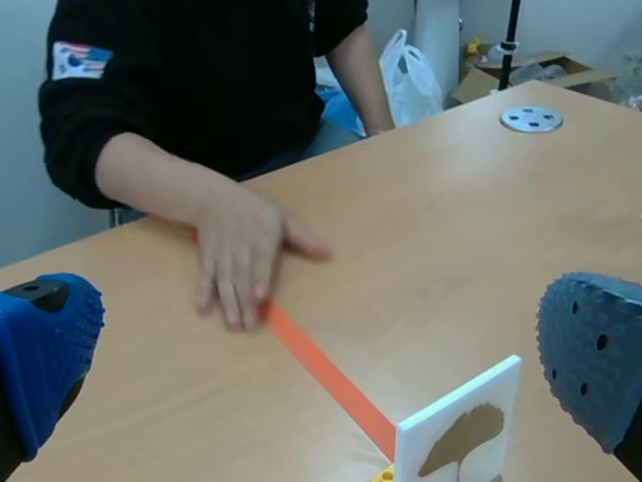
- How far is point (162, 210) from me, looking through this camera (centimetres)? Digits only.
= 58.6
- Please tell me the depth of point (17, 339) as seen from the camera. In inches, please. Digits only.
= 3.2
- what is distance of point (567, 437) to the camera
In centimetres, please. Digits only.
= 39.2
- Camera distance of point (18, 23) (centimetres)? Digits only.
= 88.9
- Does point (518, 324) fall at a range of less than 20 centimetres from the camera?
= No.
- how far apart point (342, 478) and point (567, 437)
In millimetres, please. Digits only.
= 150
